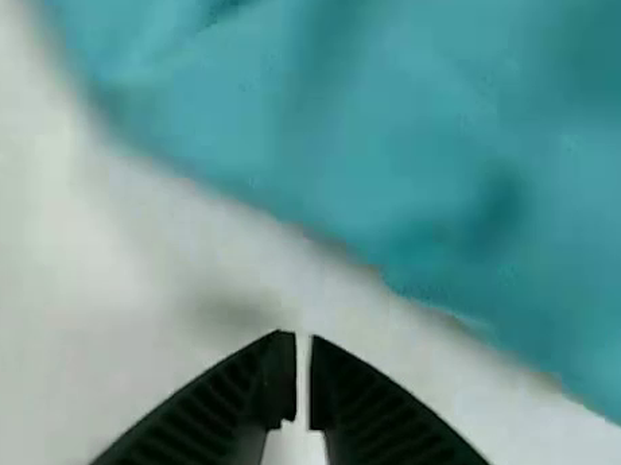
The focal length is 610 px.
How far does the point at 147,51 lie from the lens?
0.16 m

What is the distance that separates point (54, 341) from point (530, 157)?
123 millimetres

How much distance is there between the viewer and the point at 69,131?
6.25 inches

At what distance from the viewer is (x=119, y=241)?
15.5 cm

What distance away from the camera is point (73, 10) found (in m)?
0.16

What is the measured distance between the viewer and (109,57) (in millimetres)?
157

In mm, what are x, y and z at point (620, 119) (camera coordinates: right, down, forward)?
(73, -27, 145)

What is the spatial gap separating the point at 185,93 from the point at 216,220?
1.27 inches

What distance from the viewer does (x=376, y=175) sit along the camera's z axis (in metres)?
0.15

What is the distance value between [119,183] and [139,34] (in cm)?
3.8

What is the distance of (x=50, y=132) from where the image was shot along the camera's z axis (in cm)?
15.9

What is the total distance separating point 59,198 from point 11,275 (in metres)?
0.02

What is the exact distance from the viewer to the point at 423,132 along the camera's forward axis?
0.484 ft

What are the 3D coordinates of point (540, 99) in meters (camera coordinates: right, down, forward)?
(0.056, -0.032, 0.148)

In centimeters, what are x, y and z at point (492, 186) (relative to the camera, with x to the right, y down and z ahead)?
(4.3, -1.1, 14.5)

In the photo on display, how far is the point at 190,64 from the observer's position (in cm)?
15.5

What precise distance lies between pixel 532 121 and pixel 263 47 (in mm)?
68
